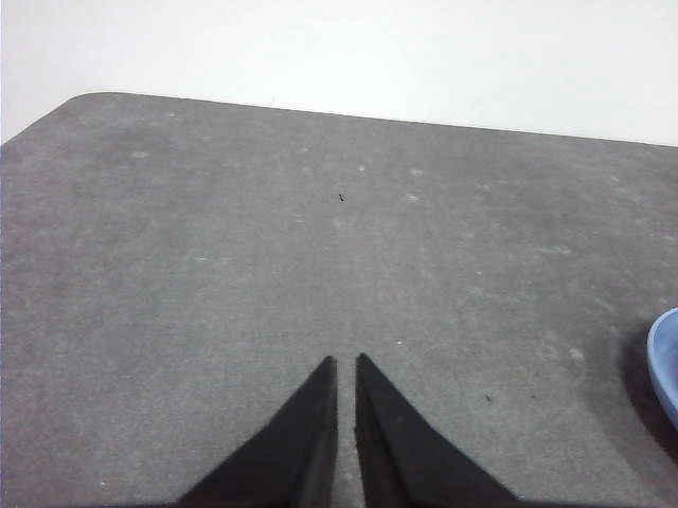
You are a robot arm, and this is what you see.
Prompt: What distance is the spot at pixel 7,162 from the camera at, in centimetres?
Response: 46.1 cm.

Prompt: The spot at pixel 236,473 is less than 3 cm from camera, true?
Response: Nope.

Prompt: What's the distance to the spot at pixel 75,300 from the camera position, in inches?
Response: 12.3 in.

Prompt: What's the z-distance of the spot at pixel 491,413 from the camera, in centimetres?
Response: 27.2 cm.

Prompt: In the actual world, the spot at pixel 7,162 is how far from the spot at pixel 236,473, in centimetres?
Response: 50.9 cm.

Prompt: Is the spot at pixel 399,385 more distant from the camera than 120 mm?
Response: Yep.

